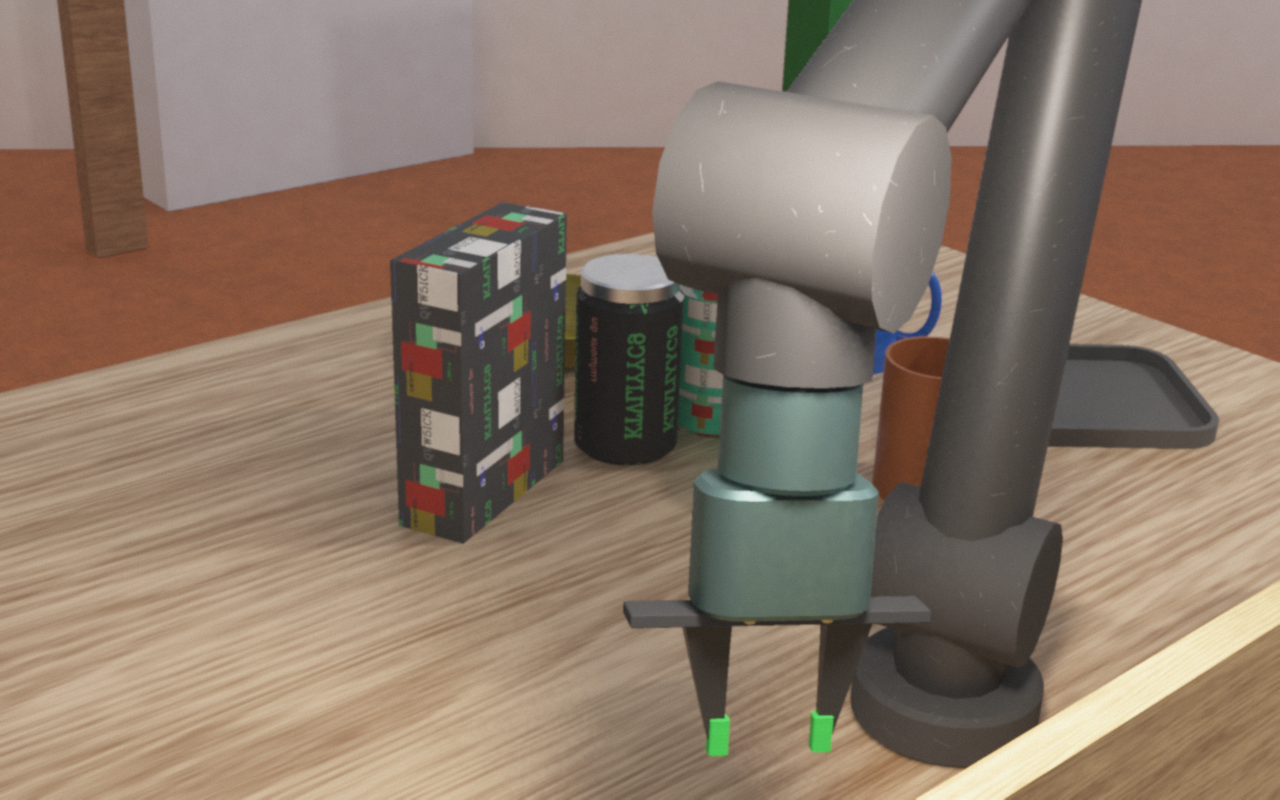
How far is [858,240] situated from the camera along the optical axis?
612mm

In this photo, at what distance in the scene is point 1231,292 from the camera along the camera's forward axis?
11.783 feet

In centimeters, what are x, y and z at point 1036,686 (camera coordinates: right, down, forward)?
(23.8, 17.2, 97.2)

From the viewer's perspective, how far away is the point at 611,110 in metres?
4.454

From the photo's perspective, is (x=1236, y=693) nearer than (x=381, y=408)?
Yes

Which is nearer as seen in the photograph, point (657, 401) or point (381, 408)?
point (657, 401)

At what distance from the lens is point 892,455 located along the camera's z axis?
123.8 cm

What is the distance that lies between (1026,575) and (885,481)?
13.80 inches

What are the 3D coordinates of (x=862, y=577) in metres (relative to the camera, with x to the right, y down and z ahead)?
(0.094, 0.075, 0.684)

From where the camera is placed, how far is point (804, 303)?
641 mm

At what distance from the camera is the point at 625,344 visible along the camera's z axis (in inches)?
49.09

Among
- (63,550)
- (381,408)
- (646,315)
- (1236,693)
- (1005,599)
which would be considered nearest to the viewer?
(1236,693)

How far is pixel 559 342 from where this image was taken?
124.7cm

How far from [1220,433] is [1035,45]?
62.9 cm

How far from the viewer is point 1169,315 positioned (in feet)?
11.315

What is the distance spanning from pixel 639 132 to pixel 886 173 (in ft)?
12.919

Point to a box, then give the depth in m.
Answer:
(478, 367), 1.137 m

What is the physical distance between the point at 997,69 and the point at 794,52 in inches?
81.04
